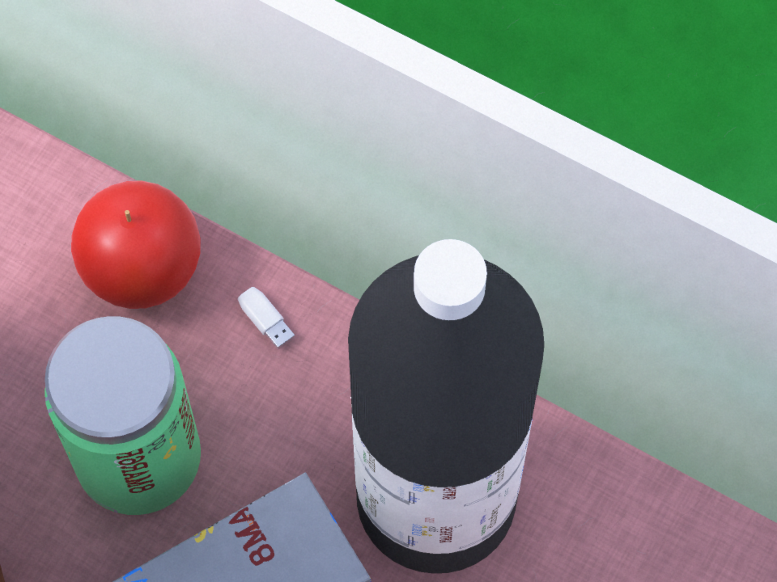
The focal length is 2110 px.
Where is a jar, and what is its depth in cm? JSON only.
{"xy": [123, 415], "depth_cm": 103.9}
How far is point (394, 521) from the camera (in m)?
1.07
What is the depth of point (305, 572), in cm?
107.2
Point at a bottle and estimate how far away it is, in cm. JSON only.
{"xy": [442, 405], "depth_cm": 91.7}
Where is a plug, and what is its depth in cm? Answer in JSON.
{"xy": [265, 317], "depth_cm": 119.1}
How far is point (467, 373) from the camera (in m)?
0.91
